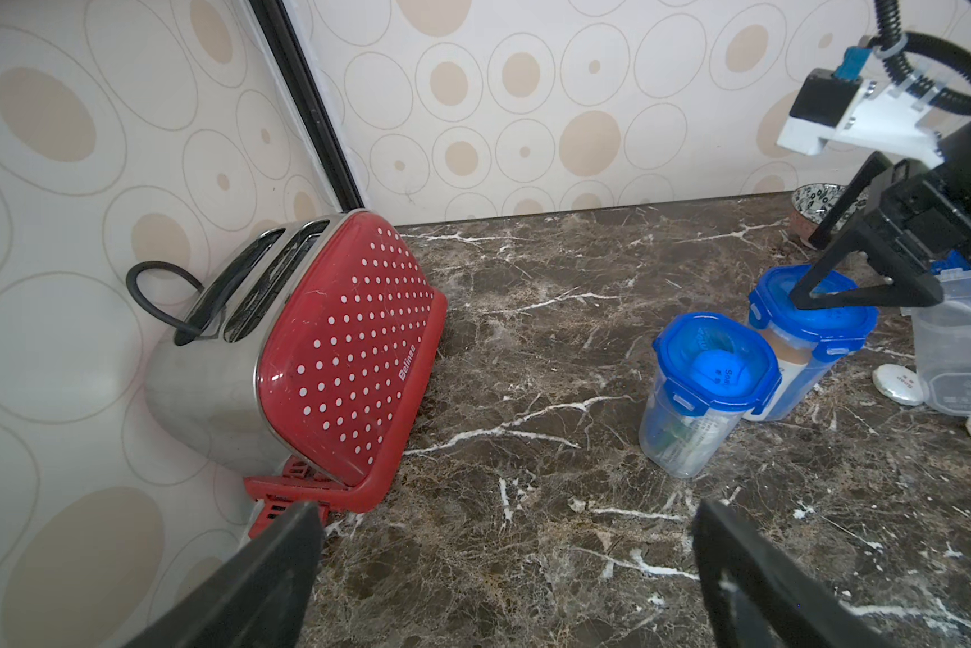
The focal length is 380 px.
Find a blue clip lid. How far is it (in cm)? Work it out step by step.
Position in the image: (715, 358)
Endpoints: (660, 365), (776, 361)
Apparent size = sqrt((776 - 660)^2 + (365 - 361)^2) = 116 px
Real size: about 8.6 cm
Distance = focal length * real size / apparent size = 380 * 8.6 / 116 = 28.2 cm
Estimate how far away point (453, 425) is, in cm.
43.9
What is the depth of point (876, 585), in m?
0.309
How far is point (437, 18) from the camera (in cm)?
53.0
